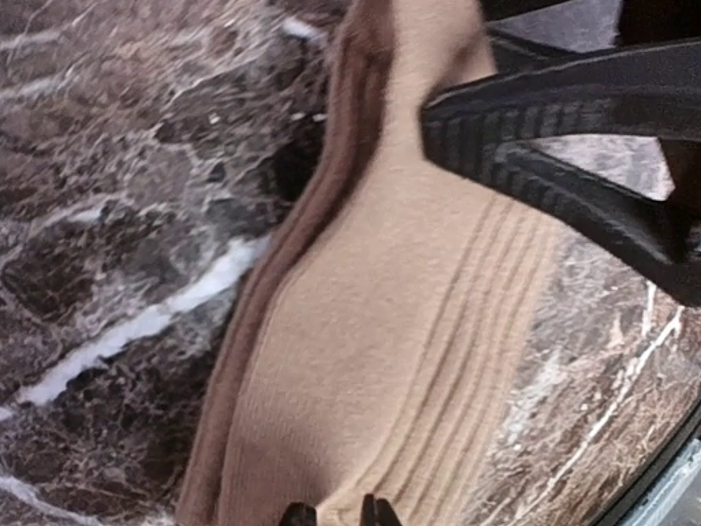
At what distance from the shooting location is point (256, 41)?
0.095 metres

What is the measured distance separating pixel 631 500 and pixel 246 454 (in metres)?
0.308

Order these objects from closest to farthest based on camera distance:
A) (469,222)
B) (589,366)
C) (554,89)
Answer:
(554,89) < (469,222) < (589,366)

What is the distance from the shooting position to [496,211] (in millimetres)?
122

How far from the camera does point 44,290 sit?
0.081m

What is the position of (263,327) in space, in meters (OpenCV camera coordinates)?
(-0.019, 0.014, 0.101)

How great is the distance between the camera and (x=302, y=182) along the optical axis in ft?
0.350

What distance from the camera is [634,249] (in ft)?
0.315

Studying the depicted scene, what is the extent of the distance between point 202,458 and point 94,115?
0.080 m

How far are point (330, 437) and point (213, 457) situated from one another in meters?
0.029

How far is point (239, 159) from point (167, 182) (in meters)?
0.017

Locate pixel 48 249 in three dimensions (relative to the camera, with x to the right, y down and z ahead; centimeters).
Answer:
(-6.1, -0.3, 8.1)

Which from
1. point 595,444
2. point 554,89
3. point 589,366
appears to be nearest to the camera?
point 554,89

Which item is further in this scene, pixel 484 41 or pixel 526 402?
pixel 526 402

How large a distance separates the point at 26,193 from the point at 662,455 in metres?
0.394

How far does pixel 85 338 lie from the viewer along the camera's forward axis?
0.087 m

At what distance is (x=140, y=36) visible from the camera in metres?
0.083

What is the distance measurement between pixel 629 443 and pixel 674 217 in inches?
8.08

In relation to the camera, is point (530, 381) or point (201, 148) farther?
point (530, 381)

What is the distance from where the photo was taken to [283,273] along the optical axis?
4.05 inches

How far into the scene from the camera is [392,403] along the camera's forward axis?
0.118 m

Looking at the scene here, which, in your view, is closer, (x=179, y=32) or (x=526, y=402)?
(x=179, y=32)

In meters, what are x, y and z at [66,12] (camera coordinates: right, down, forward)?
(-0.057, -0.051, 0.074)
